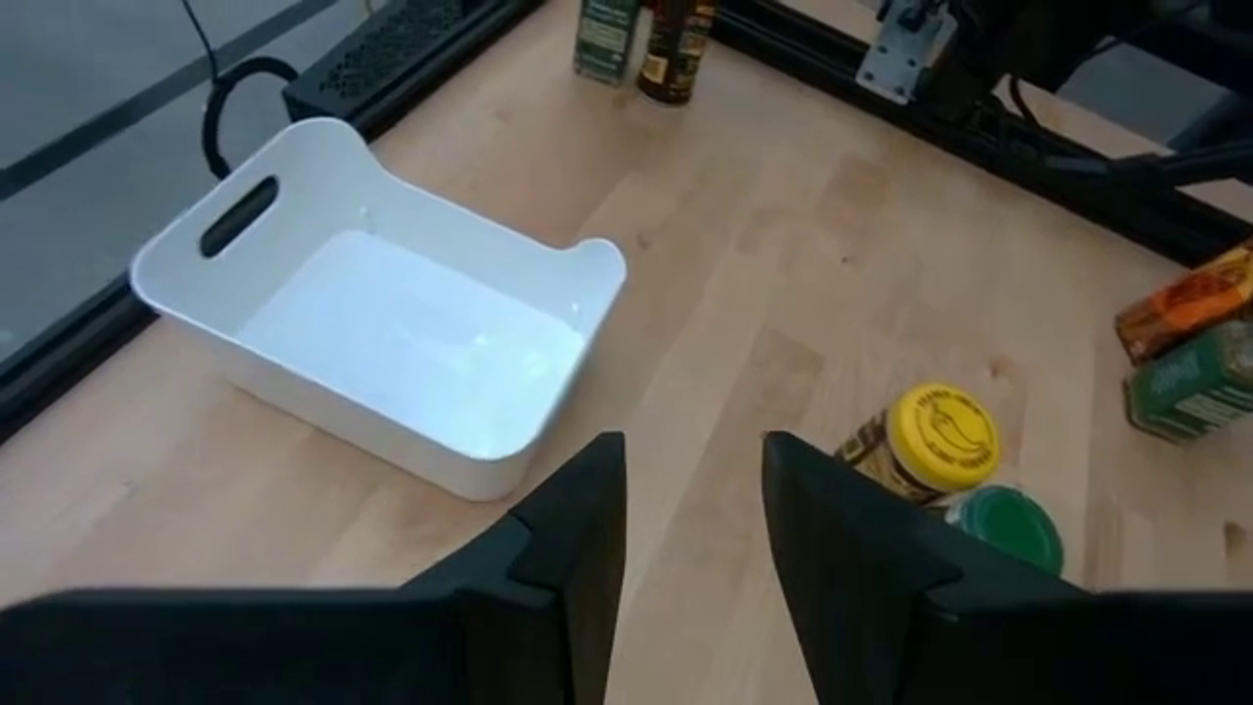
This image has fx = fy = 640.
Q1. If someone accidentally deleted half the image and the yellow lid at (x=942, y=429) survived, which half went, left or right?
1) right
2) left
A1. 2

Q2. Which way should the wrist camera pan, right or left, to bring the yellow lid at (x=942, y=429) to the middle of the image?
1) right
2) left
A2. 1

